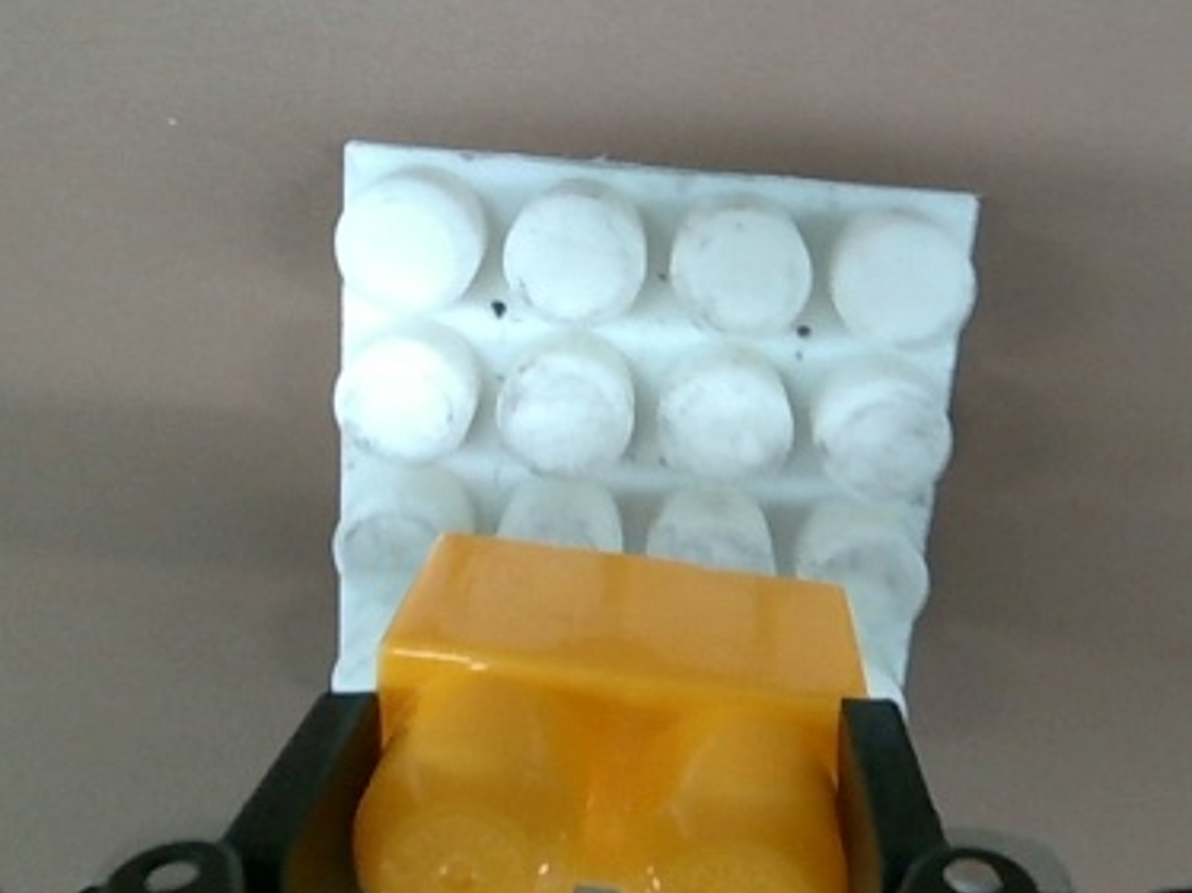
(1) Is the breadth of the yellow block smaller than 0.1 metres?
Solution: yep
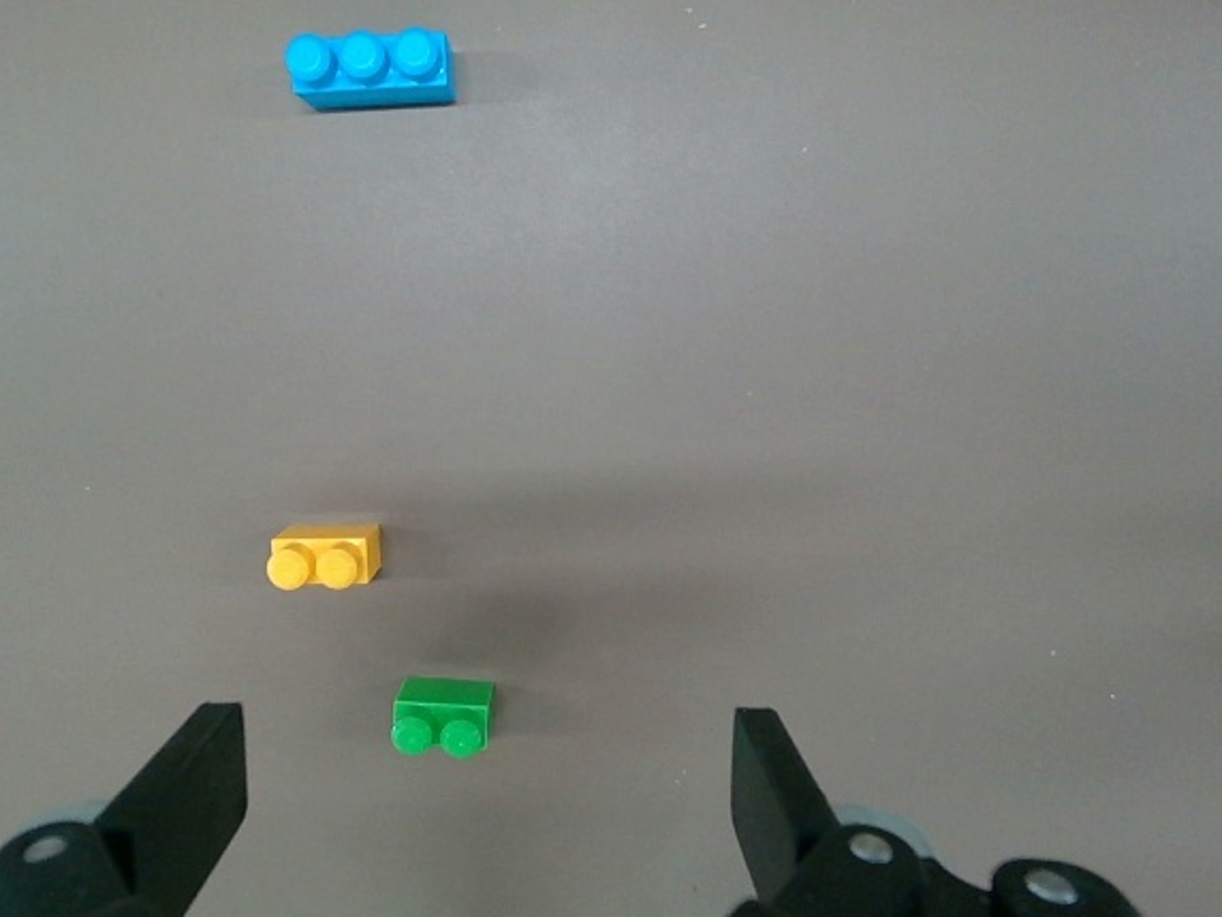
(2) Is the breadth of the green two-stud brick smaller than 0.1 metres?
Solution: yep
